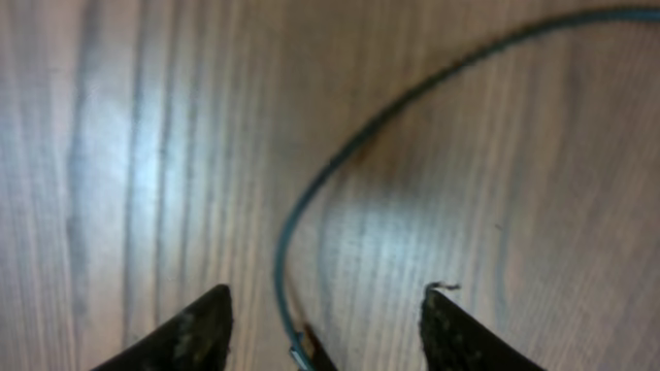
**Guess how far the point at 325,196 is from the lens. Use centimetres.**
Roughly 14.8 centimetres.

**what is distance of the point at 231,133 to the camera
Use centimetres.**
Looks like 14.2 centimetres.

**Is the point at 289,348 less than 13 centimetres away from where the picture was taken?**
nope

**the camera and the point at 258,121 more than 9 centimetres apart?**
yep

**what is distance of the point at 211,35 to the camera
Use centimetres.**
The camera is 13.1 centimetres from the point at 211,35.

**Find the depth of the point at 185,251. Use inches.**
Roughly 6.2 inches.

